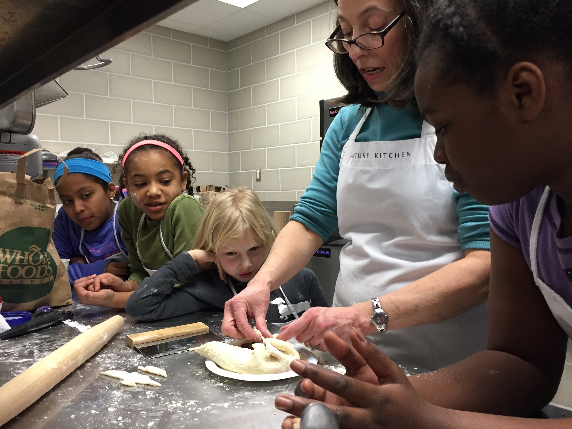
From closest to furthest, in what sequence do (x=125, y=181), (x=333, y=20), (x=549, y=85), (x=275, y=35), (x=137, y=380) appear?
(x=549, y=85), (x=137, y=380), (x=125, y=181), (x=333, y=20), (x=275, y=35)

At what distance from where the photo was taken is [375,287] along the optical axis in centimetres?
105

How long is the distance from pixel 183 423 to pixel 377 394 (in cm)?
35

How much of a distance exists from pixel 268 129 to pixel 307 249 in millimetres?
2417

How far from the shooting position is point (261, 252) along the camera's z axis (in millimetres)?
1444

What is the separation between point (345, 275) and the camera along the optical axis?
1.13 metres

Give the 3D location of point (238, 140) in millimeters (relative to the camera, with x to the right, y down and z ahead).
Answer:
(-411, -639, 3729)

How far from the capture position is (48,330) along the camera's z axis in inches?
45.0

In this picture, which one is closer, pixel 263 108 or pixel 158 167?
pixel 158 167

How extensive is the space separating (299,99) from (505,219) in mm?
2714

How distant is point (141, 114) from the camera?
3.28 metres

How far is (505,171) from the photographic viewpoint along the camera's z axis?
459mm

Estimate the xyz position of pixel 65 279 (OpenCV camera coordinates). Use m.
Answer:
(-0.72, 0.21, 1.42)

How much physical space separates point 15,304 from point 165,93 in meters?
2.42

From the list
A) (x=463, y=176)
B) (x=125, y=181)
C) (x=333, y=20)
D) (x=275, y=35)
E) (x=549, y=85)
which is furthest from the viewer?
(x=275, y=35)

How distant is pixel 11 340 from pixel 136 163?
0.76m

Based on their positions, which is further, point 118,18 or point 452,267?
point 452,267

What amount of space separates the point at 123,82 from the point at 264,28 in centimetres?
116

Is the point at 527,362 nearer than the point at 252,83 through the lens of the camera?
Yes

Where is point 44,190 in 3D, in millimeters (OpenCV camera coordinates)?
(-734, -74, 1316)

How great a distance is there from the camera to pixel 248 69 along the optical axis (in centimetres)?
357

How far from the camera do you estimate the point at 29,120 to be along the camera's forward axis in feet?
4.80

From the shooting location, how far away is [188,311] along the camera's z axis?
1.33 m
